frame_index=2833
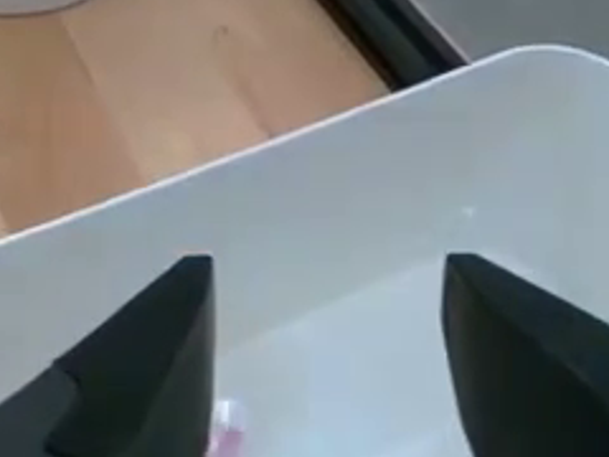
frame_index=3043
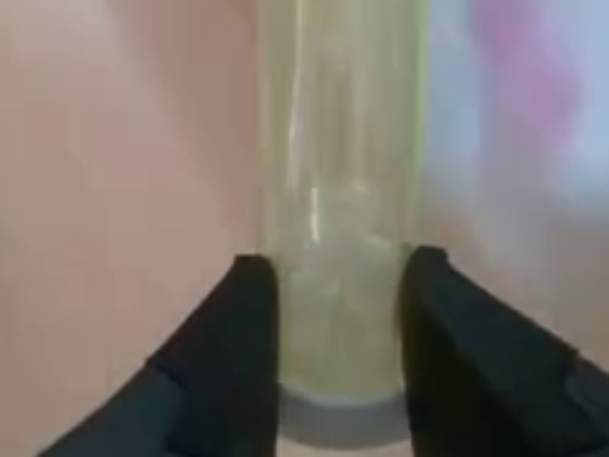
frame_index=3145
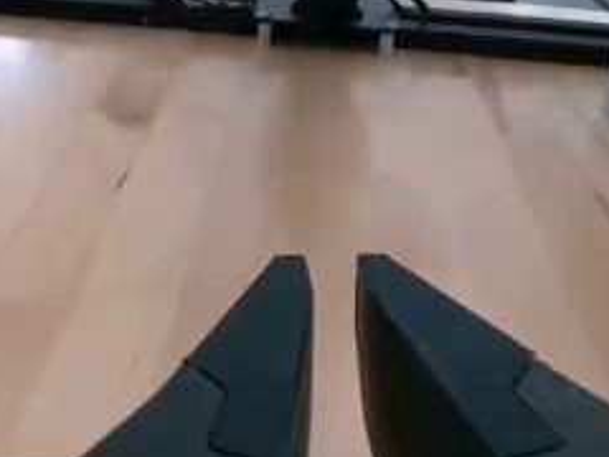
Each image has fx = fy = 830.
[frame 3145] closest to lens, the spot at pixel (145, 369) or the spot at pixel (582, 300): spot at pixel (145, 369)
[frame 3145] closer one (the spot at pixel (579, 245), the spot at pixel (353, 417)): spot at pixel (353, 417)
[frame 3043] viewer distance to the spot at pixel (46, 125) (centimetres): 27.3
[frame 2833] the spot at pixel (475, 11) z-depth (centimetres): 155.2
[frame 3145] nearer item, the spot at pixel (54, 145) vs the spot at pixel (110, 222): spot at pixel (110, 222)
